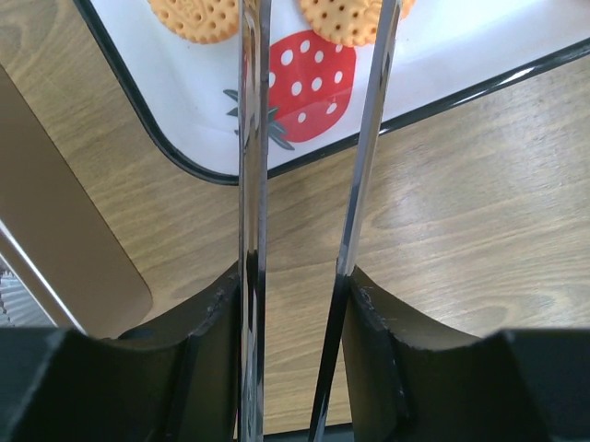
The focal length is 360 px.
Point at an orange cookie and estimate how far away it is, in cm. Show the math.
Pixel: (345, 22)
Edge pixels: (309, 23), (377, 23)
Apparent span = 377 − 309 = 68 px
Real span ≈ 2.7 cm
Depth = focal length × real span ÷ apparent span = 360 × 2.7 ÷ 68 = 14.3 cm
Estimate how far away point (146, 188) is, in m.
0.203
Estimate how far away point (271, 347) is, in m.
0.237
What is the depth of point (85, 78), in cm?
18.2
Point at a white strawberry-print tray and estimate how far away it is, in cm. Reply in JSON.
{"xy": [455, 43], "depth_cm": 14.6}
